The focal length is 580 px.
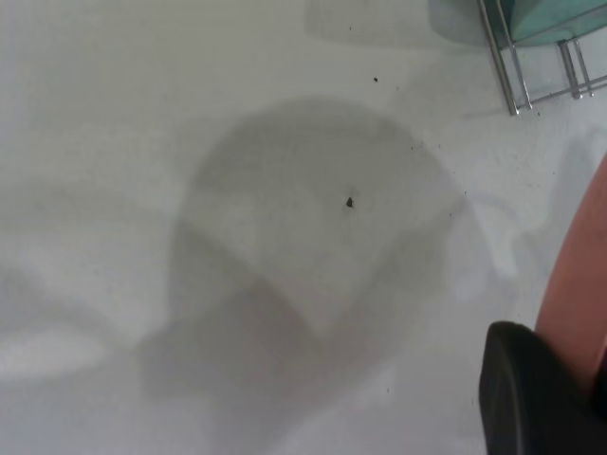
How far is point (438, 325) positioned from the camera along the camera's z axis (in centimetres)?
29.4

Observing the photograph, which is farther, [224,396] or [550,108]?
[550,108]

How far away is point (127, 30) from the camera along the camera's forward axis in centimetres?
20.6

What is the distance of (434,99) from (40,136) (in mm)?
204

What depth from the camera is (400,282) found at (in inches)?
11.02

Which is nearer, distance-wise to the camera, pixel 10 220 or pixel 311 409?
pixel 10 220

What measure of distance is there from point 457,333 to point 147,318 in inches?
6.66

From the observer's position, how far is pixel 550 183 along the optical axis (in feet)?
1.259

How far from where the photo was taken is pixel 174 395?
0.202m

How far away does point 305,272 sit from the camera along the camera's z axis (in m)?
0.244

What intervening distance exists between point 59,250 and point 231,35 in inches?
4.33

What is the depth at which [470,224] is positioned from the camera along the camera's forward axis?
322 millimetres

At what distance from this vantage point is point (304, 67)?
257mm

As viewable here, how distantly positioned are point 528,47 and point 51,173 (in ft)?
1.049

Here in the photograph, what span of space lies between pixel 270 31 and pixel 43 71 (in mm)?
97

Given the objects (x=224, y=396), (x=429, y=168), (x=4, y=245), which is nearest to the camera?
(x=4, y=245)

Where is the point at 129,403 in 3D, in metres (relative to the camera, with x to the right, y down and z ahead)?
(-0.059, 0.056, 0.192)

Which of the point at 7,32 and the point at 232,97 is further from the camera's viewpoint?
the point at 232,97

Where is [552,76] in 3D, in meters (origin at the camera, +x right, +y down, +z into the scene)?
(0.166, -0.109, 0.402)

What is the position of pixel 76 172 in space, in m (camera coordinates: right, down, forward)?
(-0.076, -0.020, 0.190)

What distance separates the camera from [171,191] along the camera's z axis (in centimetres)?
21.0

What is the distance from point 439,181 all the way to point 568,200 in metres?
0.138

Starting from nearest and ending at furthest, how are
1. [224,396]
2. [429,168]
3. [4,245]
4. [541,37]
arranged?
[4,245], [224,396], [429,168], [541,37]
